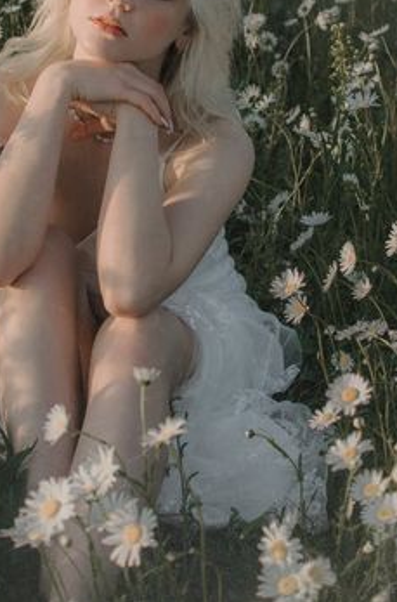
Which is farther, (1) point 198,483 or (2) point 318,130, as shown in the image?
(2) point 318,130

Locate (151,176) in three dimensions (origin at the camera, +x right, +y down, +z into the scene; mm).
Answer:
(-72, -193, 2626)

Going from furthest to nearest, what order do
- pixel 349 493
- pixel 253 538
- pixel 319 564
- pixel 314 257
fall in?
1. pixel 314 257
2. pixel 253 538
3. pixel 349 493
4. pixel 319 564

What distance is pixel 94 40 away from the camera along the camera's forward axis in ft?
9.14

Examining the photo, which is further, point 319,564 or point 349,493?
point 349,493

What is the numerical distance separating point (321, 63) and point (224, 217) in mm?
1406

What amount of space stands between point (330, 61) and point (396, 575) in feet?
6.94

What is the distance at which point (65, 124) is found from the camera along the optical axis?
2689 mm

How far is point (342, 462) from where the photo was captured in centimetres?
210

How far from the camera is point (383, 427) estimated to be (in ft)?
8.73

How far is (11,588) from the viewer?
2354 mm

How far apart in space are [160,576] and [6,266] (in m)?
0.68

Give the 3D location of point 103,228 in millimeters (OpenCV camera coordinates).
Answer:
(-146, -111, 2596)

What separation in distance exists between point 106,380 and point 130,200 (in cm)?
32

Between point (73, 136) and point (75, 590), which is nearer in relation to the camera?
point (75, 590)

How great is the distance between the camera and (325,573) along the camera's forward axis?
178cm

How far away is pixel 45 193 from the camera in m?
2.61

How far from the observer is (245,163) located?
286 cm

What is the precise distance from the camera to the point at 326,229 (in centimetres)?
351

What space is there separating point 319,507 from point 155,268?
460 millimetres

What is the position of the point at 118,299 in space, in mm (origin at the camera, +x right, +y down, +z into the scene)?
(-118, -3, 2520)

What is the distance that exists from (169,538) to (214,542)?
70 millimetres

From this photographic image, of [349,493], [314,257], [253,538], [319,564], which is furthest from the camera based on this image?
[314,257]
